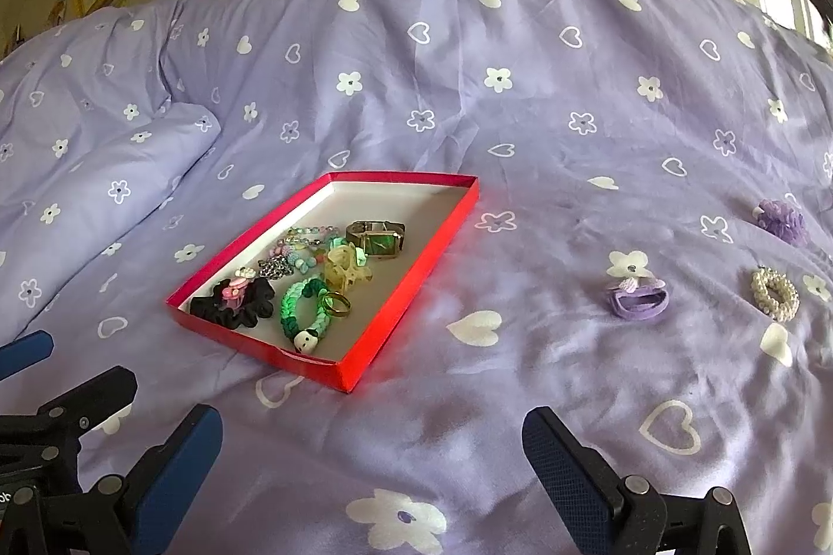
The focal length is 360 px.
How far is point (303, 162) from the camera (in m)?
0.553
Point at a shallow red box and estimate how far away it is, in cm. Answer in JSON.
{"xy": [409, 282], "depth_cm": 26.2}
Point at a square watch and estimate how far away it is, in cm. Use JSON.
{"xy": [379, 240], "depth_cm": 32.6}
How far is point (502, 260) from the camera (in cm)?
28.8
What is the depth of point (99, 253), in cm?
51.2
